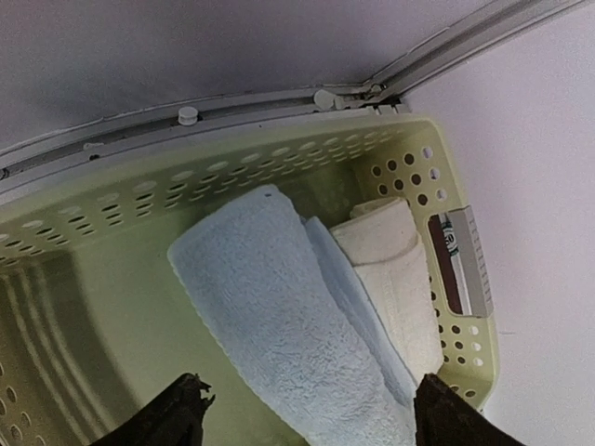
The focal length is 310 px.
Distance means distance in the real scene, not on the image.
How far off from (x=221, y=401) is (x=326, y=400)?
72 mm

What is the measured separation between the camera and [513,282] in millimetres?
285

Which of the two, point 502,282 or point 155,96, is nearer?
point 155,96

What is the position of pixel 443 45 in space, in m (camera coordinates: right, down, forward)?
(0.133, -0.180, 0.244)

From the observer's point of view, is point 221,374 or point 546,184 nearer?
point 221,374

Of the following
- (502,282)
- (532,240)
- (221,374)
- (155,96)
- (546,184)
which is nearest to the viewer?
(221,374)

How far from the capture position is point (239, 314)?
0.431 feet

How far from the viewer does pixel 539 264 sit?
0.256 metres

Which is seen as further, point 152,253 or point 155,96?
point 155,96

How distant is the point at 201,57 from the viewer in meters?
0.182

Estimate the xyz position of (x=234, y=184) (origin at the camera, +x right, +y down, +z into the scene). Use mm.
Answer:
(-38, -26, 164)

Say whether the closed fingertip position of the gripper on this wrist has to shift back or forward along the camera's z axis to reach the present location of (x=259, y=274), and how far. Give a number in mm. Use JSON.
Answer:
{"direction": "forward", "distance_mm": 40}

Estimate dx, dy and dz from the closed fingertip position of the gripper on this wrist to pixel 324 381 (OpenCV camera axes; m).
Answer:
(0.008, 0.018, 0.045)

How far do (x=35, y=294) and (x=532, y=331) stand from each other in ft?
1.429

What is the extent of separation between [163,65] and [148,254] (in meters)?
0.123

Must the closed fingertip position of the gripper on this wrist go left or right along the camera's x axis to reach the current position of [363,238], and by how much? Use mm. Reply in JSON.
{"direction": "right", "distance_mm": 35}

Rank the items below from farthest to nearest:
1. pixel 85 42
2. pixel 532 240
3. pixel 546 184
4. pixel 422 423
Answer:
pixel 532 240, pixel 546 184, pixel 85 42, pixel 422 423

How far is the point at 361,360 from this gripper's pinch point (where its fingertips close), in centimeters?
6.5

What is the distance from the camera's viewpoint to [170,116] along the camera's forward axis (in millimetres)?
224

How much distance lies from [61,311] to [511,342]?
0.423 metres

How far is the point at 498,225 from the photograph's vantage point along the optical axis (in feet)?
0.935

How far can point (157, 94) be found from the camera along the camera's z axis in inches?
8.00

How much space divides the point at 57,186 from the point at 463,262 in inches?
9.00

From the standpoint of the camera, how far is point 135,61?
154mm

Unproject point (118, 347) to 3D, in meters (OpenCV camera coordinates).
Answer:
(-0.103, 0.064, 0.144)

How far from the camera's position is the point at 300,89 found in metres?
0.292

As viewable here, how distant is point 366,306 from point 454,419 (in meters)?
0.122
